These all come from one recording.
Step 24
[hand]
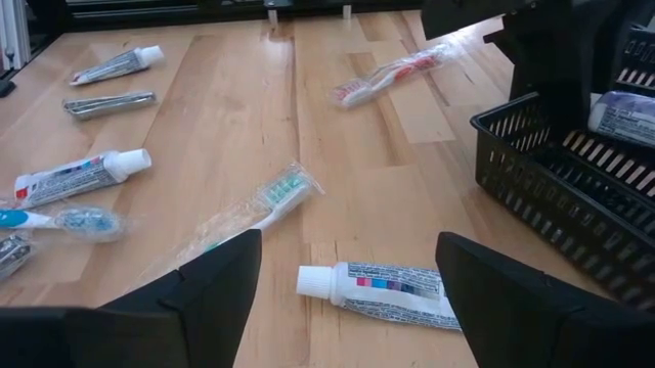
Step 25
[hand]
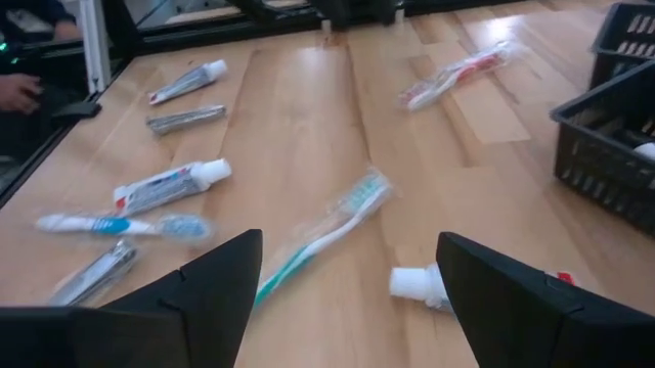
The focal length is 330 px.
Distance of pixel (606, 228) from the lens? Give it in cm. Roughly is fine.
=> approx. 21 cm
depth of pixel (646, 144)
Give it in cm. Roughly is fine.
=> approx. 22 cm
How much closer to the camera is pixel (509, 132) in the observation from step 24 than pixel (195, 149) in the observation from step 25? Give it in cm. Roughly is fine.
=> 9 cm
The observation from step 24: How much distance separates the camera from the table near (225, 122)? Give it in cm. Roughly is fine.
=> approx. 31 cm
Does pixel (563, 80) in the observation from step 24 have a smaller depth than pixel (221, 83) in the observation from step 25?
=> yes
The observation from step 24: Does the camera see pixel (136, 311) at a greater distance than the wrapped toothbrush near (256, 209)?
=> no
